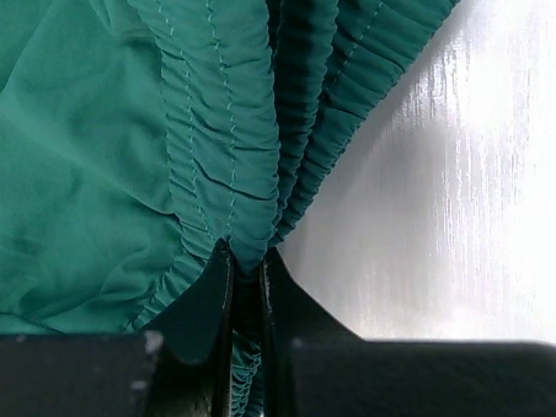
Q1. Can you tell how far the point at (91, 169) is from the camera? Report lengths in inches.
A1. About 7 in.

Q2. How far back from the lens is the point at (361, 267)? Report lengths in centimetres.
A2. About 17 cm.

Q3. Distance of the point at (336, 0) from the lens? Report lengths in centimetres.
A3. About 13 cm.

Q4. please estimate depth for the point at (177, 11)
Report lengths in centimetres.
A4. About 12 cm.

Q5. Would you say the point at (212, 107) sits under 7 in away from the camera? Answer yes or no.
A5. Yes.

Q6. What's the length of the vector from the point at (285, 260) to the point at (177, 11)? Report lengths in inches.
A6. About 4 in.

